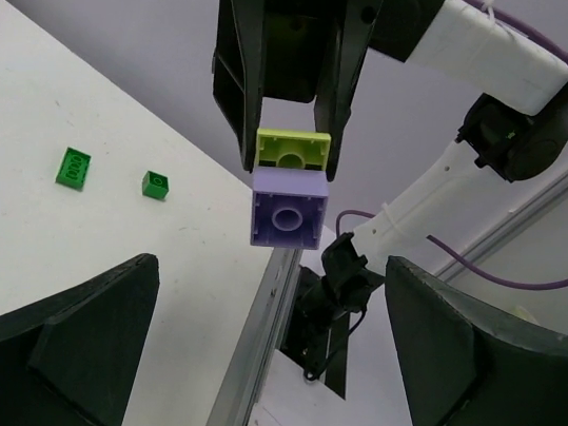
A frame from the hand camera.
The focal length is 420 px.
Compute the depth of the surface at (x=196, y=121) in camera coordinates. Answer in mm.
approx. 830 millimeters
Estimate the distance between the camera and the surface at (x=217, y=196). Answer in mm.
approx. 718 millimeters
Can you tell how far the surface at (x=461, y=348) is from the camera? Answer in mm.
approx. 83 millimeters
How far into the scene is the surface at (x=445, y=177), counting from the camera? Answer in mm.
approx. 485 millimeters
